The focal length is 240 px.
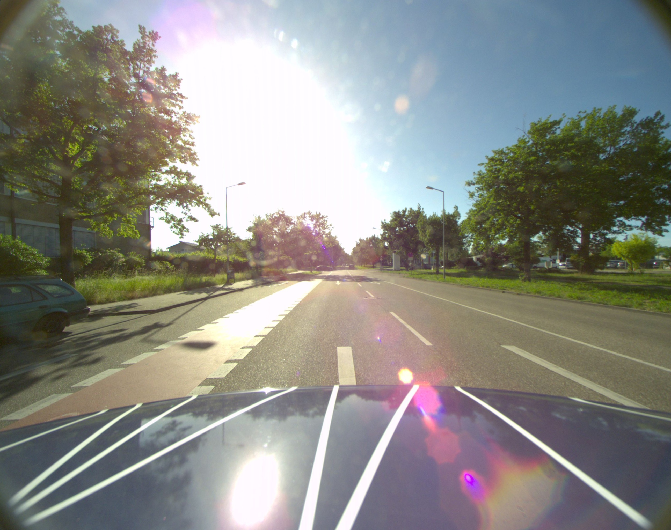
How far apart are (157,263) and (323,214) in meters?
23.8

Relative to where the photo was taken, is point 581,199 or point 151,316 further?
point 581,199

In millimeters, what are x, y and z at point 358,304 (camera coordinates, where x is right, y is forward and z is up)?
(872, 9576, -1501)

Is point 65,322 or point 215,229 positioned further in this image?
point 215,229

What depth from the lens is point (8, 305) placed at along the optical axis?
542cm

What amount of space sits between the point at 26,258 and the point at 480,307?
1973 centimetres

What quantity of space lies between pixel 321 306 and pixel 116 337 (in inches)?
239

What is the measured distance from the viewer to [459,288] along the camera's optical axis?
16.8m

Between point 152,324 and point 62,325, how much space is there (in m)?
1.92

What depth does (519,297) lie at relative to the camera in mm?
12284

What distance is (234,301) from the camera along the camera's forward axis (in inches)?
459

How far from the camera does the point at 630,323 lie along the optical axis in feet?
22.5

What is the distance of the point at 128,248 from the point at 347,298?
78.1ft

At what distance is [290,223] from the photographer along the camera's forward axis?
148ft

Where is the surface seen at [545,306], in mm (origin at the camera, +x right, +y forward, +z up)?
(8584, 9681, -1572)

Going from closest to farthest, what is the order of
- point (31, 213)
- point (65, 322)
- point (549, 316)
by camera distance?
point (65, 322), point (549, 316), point (31, 213)

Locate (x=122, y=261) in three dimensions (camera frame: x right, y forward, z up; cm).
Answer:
(-1649, 1814, 47)

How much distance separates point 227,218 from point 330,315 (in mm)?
16525

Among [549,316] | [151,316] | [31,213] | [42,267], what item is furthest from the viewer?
[31,213]

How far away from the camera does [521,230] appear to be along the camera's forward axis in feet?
43.8

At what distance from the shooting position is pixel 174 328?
6759 mm

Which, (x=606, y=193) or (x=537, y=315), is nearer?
(x=537, y=315)

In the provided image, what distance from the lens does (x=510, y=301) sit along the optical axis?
423 inches
